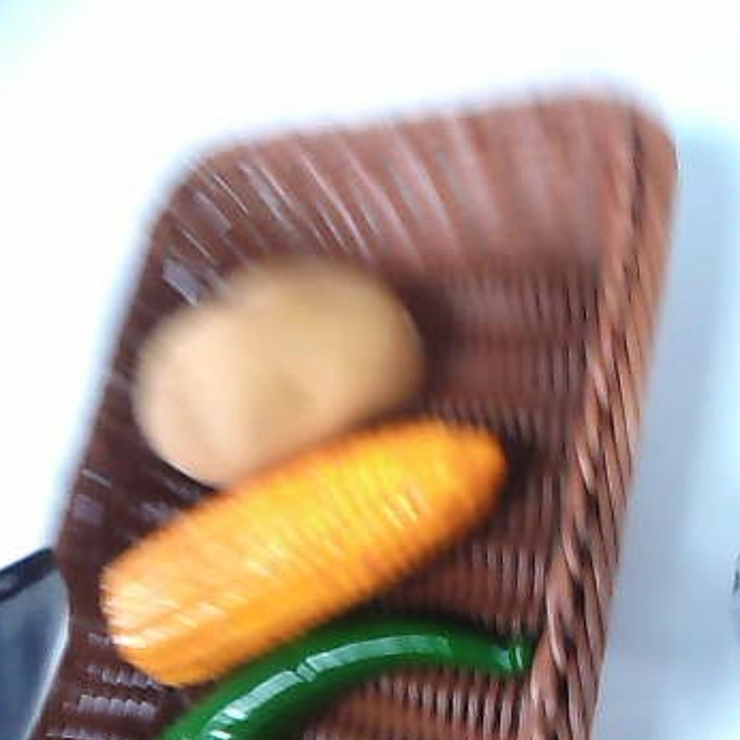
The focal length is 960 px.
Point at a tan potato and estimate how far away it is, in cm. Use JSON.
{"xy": [281, 366], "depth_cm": 28.7}
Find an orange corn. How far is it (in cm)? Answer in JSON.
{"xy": [304, 544], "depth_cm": 28.2}
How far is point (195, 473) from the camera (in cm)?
30.4
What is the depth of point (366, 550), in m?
0.281
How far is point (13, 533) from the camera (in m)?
0.427
